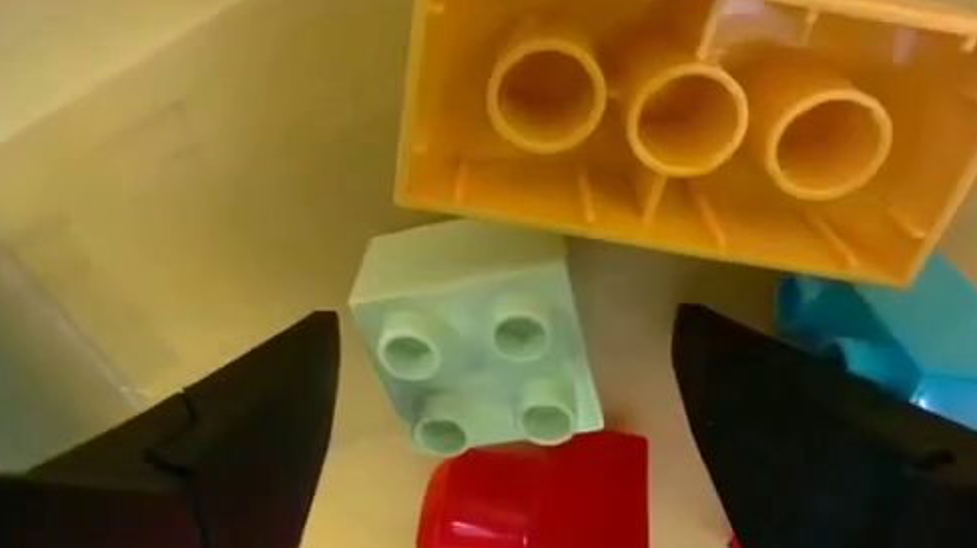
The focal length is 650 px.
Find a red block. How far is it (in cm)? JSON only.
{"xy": [534, 512], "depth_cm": 11.3}
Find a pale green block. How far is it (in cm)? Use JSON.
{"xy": [464, 308], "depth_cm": 9.4}
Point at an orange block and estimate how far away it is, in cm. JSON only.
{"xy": [673, 103], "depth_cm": 7.8}
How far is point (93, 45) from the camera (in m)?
0.101
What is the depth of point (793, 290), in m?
0.099
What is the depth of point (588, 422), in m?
0.101
